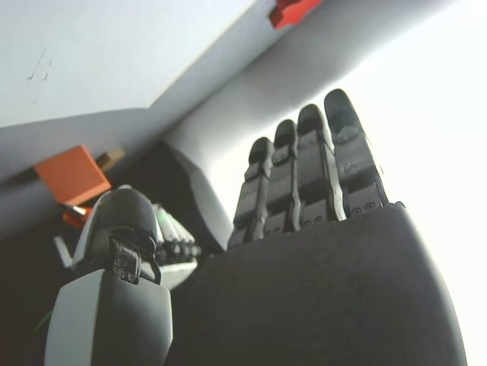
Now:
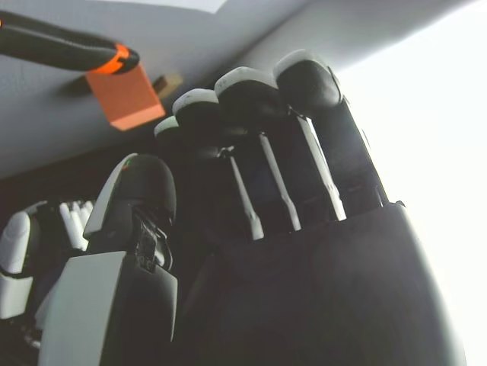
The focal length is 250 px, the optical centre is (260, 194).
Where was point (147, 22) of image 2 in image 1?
[90, 122]
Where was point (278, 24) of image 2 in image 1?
[202, 102]
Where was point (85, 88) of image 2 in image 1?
[32, 175]
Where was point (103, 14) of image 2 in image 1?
[54, 124]
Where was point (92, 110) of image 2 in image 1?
[36, 190]
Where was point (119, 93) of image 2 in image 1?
[67, 177]
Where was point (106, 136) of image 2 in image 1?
[47, 210]
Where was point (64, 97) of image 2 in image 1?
[11, 185]
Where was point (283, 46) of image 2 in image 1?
[209, 117]
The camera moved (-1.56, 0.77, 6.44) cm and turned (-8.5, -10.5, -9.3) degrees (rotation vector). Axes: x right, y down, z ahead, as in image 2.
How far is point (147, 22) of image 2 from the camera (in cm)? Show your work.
Match in image 1: (90, 122)
Lens distortion: small
With the camera's turn undone = (90, 122) rotated by (8.5, 10.5, 9.3) degrees = (158, 67)
Disparity in y = 67 - 22 = 45 px
Pixels from centre = 67 - 194 = -127 px
Depth = (focal length * move down - pixels from centre * move ahead) / disparity = (250 * 0.77 - (-127) * 6.44) / 45 = (192.5 - (-817.88)) / 45 = 1010.38 / 45 = 22.5 cm
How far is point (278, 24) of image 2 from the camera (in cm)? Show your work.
Match in image 1: (202, 102)
Lens distortion: small
With the camera's turn undone = (202, 102) rotated by (8.5, 10.5, 9.3) degrees = (266, 55)
Disparity in y = 55 - 24 = 31 px
Pixels from centre = 55 - 194 = -139 px
Depth = (focal length * move down - pixels from centre * move ahead) / disparity = (250 * 0.77 - (-139) * 6.44) / 31 = (192.5 - (-895.16)) / 31 = 1087.66 / 31 = 35.1 cm
